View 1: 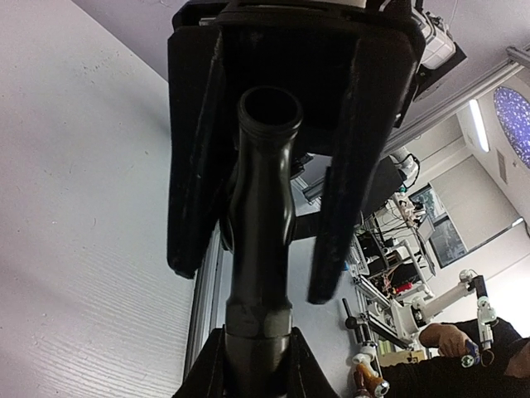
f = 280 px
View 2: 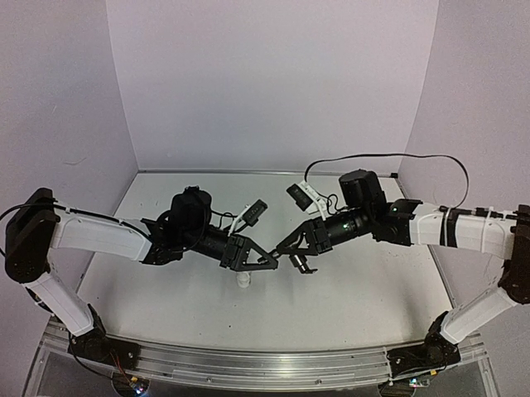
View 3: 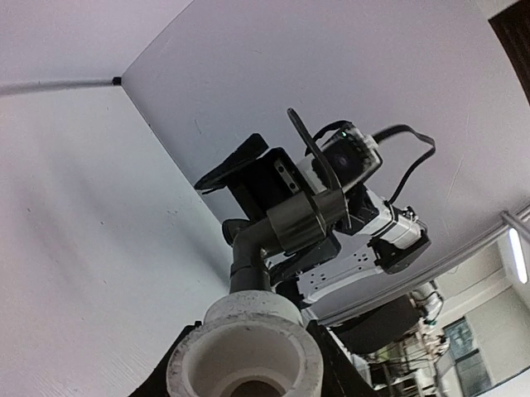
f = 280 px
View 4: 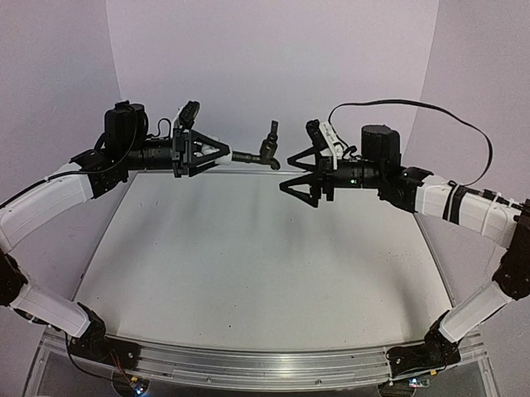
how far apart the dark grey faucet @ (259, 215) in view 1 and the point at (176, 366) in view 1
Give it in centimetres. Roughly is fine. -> 27 cm or so.
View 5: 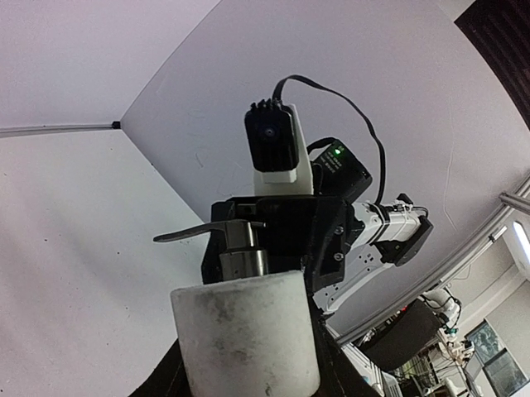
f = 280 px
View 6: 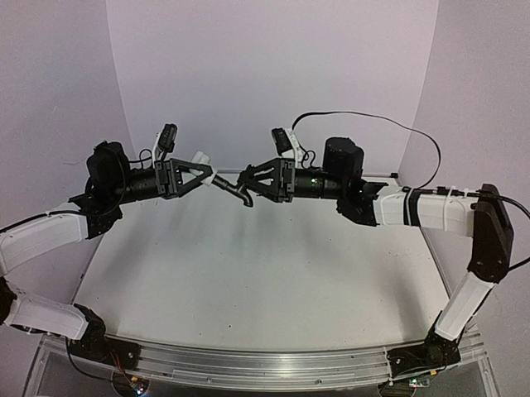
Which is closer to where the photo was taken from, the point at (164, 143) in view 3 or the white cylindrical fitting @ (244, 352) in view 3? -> The white cylindrical fitting @ (244, 352) in view 3 is closest.
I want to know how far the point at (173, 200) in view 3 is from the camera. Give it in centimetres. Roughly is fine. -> Depth: 70 cm.
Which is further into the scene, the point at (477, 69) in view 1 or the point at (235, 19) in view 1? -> Probably the point at (477, 69) in view 1.
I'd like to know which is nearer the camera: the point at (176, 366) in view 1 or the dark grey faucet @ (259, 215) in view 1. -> The dark grey faucet @ (259, 215) in view 1, I think.
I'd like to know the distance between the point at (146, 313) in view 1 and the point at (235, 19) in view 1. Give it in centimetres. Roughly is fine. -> That's roughly 29 cm.
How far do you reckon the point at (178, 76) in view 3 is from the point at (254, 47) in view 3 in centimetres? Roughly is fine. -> ~23 cm
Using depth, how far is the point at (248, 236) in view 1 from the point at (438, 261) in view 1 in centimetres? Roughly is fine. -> Looks like 553 cm.
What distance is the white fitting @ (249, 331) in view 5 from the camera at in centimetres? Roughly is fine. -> The camera is 6 cm from the white fitting @ (249, 331) in view 5.
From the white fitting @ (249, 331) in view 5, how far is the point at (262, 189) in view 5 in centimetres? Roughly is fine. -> I'd say 18 cm.
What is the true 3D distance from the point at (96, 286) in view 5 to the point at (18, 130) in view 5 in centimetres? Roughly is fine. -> Somewhere around 41 cm.
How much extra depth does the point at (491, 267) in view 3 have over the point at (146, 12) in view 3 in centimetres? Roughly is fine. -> The gap is 365 cm.
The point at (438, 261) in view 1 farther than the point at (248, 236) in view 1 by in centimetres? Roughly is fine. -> About 426 cm.
